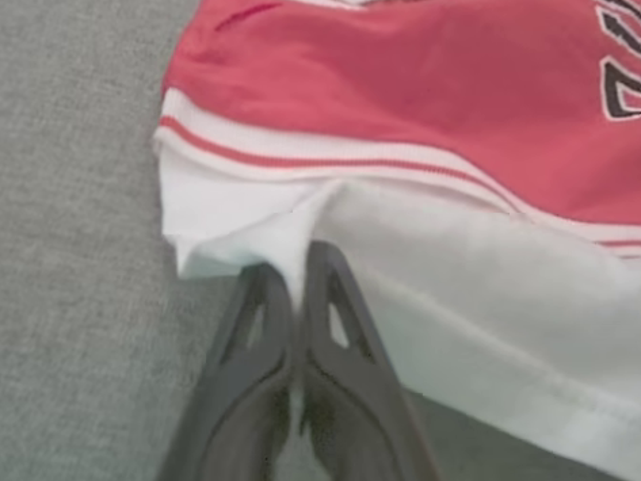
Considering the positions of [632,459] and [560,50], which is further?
[560,50]

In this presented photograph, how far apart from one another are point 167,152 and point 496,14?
10.9 centimetres

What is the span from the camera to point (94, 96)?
0.587 feet

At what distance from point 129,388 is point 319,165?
72 mm

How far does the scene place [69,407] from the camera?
13.3 cm

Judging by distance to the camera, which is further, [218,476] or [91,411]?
[91,411]

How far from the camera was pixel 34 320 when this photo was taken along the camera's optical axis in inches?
5.52

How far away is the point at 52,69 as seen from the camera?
18.1cm

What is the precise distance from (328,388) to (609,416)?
0.294 ft

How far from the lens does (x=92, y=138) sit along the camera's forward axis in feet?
0.559

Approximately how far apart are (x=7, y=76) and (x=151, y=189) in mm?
55

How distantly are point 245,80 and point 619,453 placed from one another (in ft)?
0.416

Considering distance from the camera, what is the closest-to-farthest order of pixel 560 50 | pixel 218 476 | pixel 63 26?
1. pixel 218 476
2. pixel 63 26
3. pixel 560 50

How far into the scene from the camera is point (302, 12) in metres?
0.189

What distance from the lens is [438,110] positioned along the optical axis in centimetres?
19.7

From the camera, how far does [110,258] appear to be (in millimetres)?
152

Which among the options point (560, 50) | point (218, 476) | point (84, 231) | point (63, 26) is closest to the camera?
point (218, 476)

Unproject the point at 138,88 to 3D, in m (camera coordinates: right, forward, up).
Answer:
(-0.052, 0.185, 0.043)

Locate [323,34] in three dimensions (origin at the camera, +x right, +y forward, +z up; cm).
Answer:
(0.1, 18.8, 5.9)

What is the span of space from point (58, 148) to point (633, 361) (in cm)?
14.6

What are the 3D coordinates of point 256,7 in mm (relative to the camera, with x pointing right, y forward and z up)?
(-19, 191, 69)

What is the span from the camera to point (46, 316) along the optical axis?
5.55 inches

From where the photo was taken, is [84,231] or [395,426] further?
[84,231]
